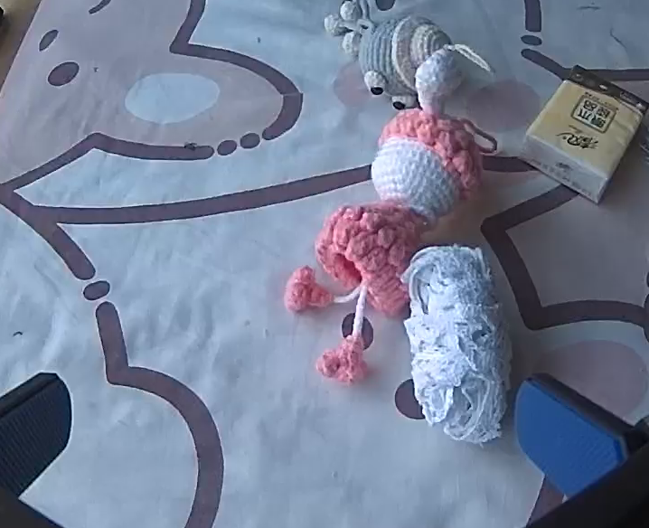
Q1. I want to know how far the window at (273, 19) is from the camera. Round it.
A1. I can't spot any window.

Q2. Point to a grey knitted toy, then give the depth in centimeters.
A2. (390, 48), 38cm

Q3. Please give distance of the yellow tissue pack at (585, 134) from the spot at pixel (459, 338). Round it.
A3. Approximately 16cm

